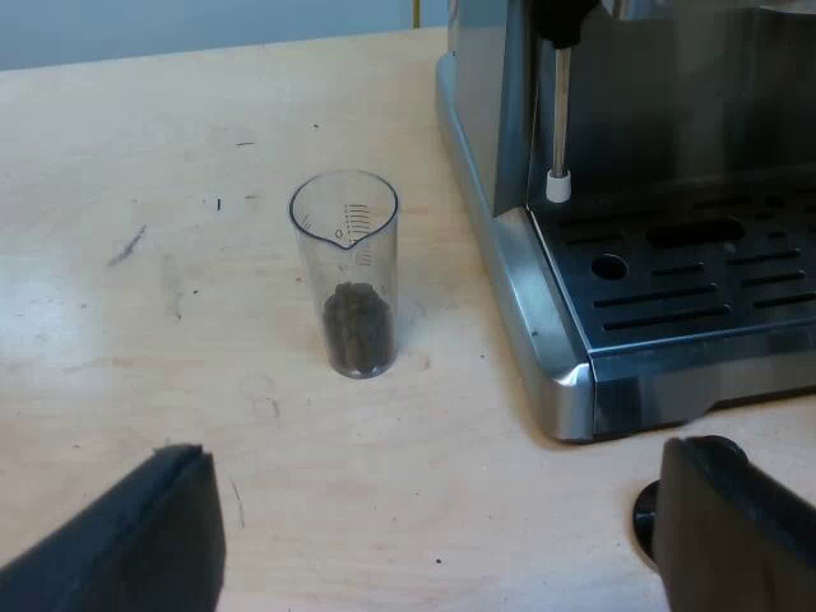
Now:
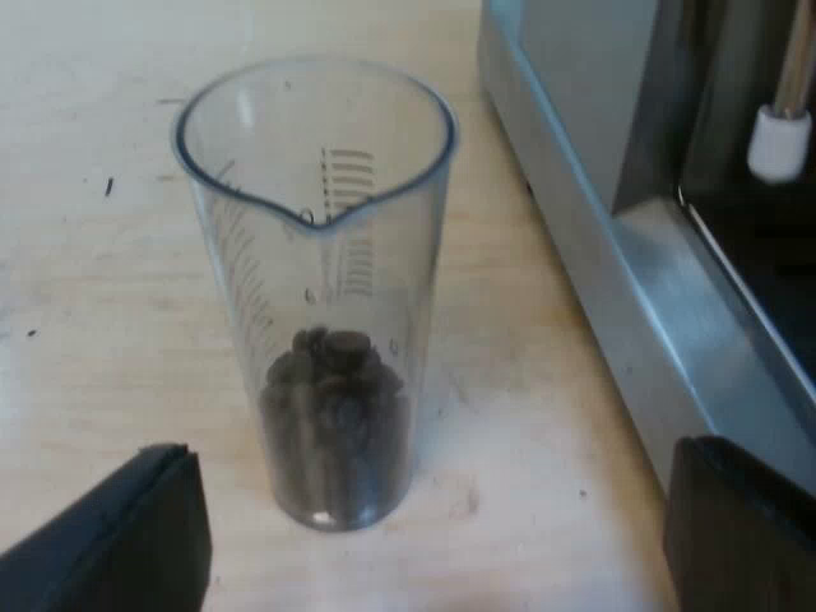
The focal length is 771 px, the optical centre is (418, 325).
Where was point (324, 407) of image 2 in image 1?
[352, 319]
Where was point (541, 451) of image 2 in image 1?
[463, 338]
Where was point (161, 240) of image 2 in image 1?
[253, 236]
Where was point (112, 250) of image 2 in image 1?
[228, 243]
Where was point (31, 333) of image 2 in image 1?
[195, 292]
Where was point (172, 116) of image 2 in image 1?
[247, 154]
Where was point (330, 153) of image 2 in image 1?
[349, 206]
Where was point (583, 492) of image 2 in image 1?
[482, 356]
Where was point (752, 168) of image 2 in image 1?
[547, 196]
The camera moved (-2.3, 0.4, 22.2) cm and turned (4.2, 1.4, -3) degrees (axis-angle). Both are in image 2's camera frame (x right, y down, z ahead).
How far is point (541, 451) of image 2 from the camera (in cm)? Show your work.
In image 1: (463, 338)
Lens distortion: small
Corrected for the turn = (463, 338) rotated by (-4.2, -1.4, 3) degrees = (442, 396)
Disparity in x = 442 - 541 = -99 px
Pixels from centre = 442 - 418 = 24 px
Depth = (focal length · move right - pixels from centre · move ahead) / disparity = (771 · (-2.3) - 24 · 22.2) / (-99) = (-1773.3 - 532.8) / (-99) = -2306.1 / (-99) = 23.3 cm
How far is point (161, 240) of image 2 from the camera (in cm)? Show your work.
In image 1: (253, 236)
Lens distortion: small
Corrected for the turn = (253, 236) rotated by (-4.2, -1.4, 3) degrees = (238, 284)
Disparity in x = 238 - 161 = 77 px
Pixels from centre = 238 - 418 = -180 px
Depth = (focal length · move right - pixels from centre · move ahead) / disparity = (771 · (-2.3) - (-180) · 22.2) / 77 = (-1773.3 - (-3996)) / 77 = 2222.7 / 77 = 28.9 cm
